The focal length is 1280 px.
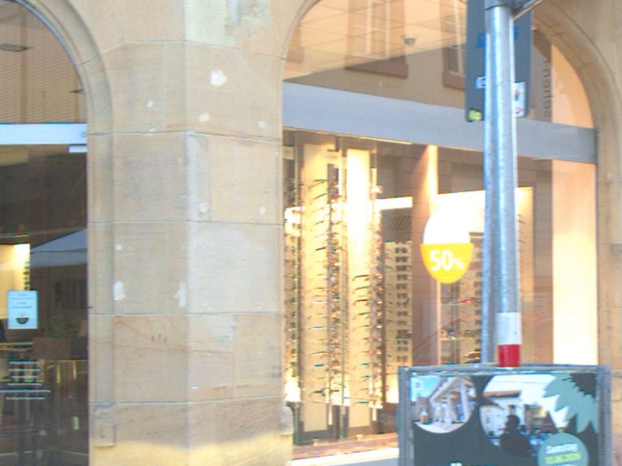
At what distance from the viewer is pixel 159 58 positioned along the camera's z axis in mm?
6502

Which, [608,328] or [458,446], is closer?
[458,446]

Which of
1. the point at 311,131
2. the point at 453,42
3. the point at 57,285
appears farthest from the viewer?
the point at 57,285

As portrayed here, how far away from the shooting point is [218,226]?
6.65 m

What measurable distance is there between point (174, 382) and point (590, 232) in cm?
403

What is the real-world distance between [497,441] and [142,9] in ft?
11.0

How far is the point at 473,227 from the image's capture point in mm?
8951

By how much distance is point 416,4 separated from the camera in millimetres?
9114

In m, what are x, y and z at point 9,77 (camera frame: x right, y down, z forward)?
(-2.31, -1.14, 10.07)

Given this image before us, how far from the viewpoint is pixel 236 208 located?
6.75 meters

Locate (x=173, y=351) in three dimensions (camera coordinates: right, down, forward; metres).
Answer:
(-0.69, 0.57, 6.51)

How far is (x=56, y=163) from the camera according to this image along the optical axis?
63.9 feet

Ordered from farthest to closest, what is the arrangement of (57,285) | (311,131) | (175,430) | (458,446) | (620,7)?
(57,285) > (620,7) > (311,131) > (175,430) > (458,446)

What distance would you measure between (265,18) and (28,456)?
680 centimetres

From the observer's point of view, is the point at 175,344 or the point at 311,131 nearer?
the point at 175,344

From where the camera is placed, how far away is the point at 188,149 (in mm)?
6490

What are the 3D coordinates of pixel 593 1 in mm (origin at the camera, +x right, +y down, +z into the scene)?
(1971, -1542, 8879)

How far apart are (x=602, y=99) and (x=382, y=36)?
78.5 inches

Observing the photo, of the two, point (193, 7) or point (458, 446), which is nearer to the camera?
point (458, 446)

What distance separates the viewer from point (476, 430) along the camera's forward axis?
4004 mm

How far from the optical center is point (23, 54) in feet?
29.9

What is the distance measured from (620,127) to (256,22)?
134 inches

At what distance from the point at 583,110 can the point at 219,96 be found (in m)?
3.72
